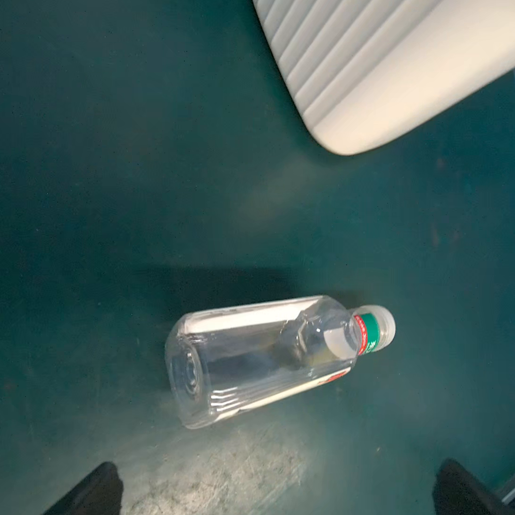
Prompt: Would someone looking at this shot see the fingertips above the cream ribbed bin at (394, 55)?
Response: No.

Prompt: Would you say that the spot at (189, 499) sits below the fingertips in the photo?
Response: Yes.

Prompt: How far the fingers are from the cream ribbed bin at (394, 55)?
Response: ~9.9 in.

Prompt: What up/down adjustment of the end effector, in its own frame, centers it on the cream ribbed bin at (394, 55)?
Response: Up: 4.9 in.

